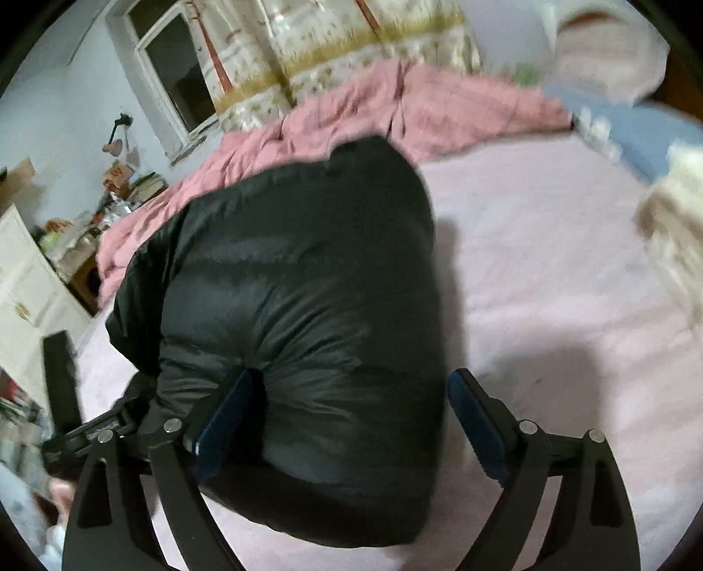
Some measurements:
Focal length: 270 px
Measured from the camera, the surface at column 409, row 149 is 16 inches away.
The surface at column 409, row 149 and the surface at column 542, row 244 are 12 inches apart.
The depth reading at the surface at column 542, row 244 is 8 inches.
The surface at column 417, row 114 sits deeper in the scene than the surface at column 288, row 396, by 12 inches.
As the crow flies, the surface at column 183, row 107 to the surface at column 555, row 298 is 79 inches.
